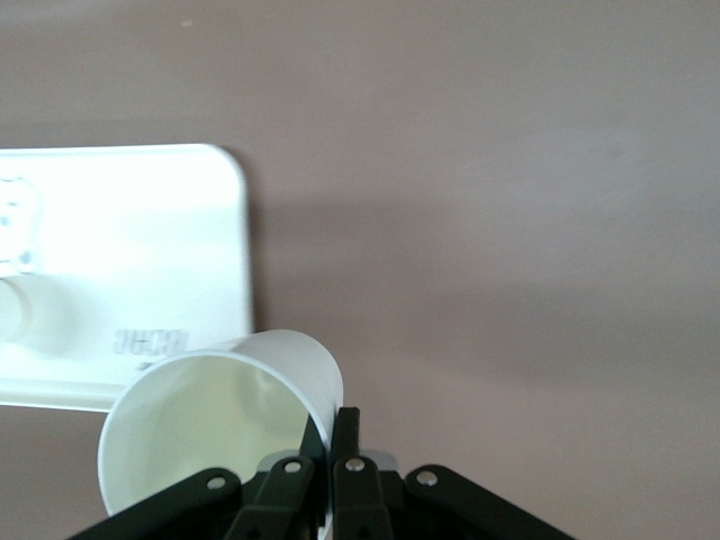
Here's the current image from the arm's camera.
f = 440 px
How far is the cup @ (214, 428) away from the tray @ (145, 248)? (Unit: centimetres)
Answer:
21.5 centimetres
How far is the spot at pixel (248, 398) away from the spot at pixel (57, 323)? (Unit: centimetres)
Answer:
26.6 centimetres
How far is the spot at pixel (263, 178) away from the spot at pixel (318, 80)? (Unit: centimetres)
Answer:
8.1 centimetres
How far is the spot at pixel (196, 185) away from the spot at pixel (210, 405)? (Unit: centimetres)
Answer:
19.9 centimetres
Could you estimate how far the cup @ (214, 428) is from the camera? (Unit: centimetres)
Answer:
18.7 centimetres
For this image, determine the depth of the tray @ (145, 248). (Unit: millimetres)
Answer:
349 millimetres
